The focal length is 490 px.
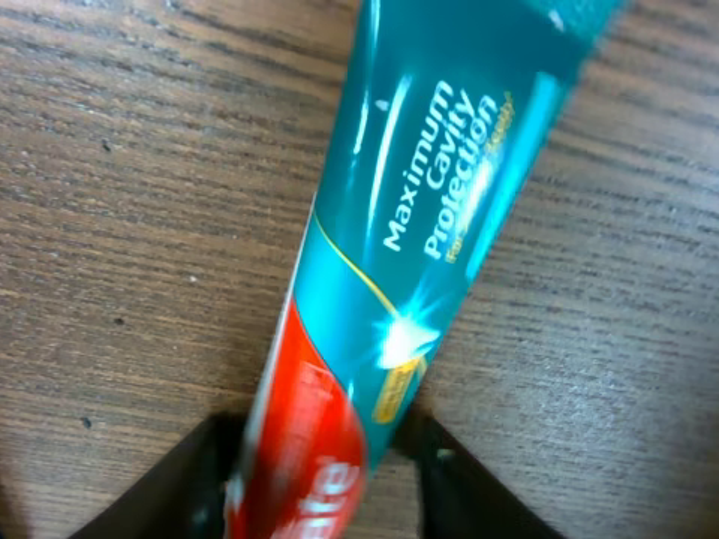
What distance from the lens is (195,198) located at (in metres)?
0.072

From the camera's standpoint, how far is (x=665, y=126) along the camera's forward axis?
71 millimetres

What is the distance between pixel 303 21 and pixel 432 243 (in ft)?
0.107

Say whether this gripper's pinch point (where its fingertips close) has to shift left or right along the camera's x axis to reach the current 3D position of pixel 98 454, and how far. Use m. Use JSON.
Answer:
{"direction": "left", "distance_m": 0.046}

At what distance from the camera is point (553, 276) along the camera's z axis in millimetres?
81

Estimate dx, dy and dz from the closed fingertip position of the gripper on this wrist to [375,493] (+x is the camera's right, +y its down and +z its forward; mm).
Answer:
(11, 14, 10)

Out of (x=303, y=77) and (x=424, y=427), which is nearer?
(x=303, y=77)

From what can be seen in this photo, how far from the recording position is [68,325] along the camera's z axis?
8.1cm

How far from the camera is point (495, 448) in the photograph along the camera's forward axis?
9.9 centimetres

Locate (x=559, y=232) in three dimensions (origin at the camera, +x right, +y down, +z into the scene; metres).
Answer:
(0.031, -0.006, 0.077)

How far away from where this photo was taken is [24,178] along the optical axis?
69mm

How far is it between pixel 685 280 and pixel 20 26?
10.5cm

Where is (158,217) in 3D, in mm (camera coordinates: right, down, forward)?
(-31, -8, 73)

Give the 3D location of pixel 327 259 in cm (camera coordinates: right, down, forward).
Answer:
(-0.4, -0.1, 6.0)

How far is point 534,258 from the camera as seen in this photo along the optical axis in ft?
0.260

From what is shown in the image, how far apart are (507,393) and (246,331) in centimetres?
4.9

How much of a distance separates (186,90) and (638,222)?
0.070 meters

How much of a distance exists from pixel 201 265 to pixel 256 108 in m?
0.027

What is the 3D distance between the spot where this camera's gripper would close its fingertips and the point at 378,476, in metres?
0.017

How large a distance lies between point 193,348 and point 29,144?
0.135ft

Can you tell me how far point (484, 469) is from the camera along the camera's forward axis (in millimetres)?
73

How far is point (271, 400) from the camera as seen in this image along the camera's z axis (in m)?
0.071

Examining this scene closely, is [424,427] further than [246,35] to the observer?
Yes
